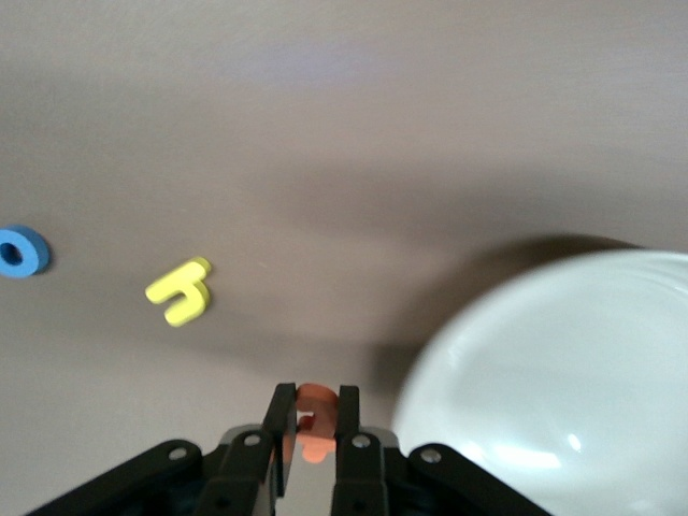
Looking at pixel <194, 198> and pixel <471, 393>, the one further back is pixel <471, 393>.
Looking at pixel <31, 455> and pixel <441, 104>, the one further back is pixel <31, 455>.
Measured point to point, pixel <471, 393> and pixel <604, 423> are 0.077 m apart.
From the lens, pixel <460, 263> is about 0.196 m away.
